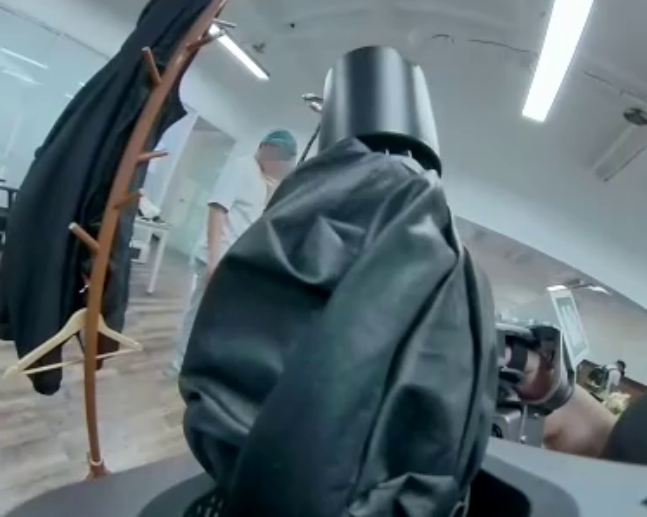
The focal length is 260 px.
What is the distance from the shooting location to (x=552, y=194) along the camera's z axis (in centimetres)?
238.1

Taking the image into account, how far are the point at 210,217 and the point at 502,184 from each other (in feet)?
10.215

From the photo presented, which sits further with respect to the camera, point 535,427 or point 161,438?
point 161,438

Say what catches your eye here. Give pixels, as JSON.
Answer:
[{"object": "umbrella", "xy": [341, 370]}]

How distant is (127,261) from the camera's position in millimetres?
635

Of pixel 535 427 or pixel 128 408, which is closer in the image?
pixel 535 427

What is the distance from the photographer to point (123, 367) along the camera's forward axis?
139.4 cm

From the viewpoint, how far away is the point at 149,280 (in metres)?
2.706

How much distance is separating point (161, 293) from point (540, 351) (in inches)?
132.07

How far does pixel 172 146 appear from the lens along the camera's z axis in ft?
12.518

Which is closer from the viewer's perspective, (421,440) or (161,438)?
(421,440)

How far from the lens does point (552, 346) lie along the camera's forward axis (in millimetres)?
166

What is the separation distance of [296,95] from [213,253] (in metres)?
3.611

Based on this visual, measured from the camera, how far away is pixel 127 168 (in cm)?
53.5

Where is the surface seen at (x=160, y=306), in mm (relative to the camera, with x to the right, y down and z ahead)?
(-1685, 441, 2450)

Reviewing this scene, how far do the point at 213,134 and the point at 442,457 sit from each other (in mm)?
5084

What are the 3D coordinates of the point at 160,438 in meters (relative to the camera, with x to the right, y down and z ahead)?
(-0.855, 0.858, 1.015)

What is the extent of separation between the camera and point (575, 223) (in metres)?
2.253
